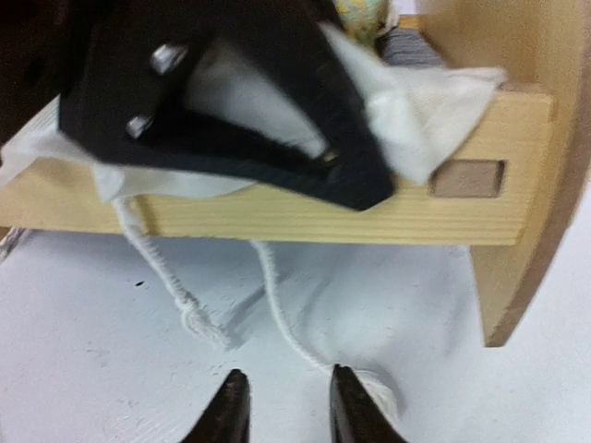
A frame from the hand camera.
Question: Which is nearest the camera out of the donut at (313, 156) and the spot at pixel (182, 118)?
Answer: can't see any donut

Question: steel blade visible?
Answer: nope

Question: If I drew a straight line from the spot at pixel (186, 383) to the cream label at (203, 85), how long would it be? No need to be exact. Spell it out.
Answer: not in view

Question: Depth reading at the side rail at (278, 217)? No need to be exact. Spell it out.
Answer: one hundred five millimetres

